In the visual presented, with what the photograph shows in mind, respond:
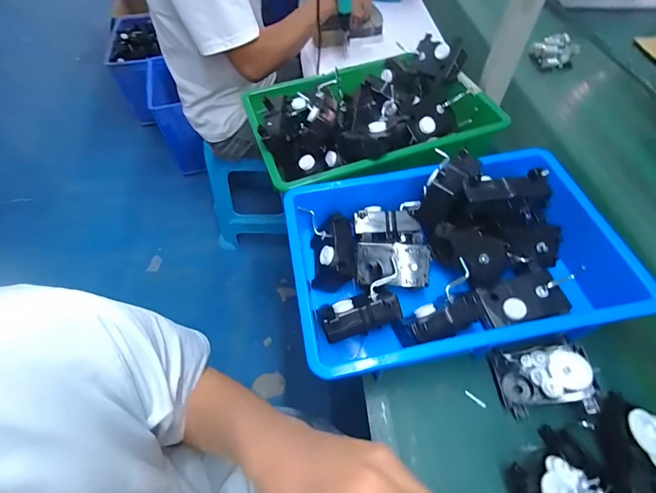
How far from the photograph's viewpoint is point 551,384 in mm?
395

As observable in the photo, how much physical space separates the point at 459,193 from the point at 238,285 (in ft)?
3.493

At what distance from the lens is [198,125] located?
0.972m

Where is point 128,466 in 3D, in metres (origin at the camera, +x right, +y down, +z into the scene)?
(-0.142, 0.156, 0.242)

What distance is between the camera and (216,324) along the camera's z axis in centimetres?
125.0

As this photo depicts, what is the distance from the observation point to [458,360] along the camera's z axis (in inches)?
17.61

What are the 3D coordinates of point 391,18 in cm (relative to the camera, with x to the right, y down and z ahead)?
(20.4, -73.1, 109.8)

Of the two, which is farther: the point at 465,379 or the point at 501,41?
the point at 501,41

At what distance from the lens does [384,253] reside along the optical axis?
46.5 centimetres

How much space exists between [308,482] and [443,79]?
685 millimetres

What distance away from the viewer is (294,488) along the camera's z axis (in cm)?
21.8

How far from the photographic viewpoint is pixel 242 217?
131.6 cm

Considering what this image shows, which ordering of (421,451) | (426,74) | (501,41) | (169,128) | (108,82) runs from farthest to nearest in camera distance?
1. (108,82)
2. (169,128)
3. (426,74)
4. (501,41)
5. (421,451)

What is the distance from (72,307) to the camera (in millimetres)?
229

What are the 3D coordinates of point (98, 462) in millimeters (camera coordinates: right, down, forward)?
(-148, 139, 220)

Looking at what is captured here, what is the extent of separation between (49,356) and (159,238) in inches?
55.61

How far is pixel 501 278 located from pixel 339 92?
467 millimetres

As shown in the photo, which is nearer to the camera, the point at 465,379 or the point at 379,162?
the point at 465,379

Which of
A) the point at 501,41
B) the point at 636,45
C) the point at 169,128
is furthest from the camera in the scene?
the point at 169,128

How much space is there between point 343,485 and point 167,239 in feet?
4.860

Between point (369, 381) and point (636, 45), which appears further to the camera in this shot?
point (636, 45)

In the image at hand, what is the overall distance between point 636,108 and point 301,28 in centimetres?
81.8

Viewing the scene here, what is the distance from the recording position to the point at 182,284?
137.1 centimetres
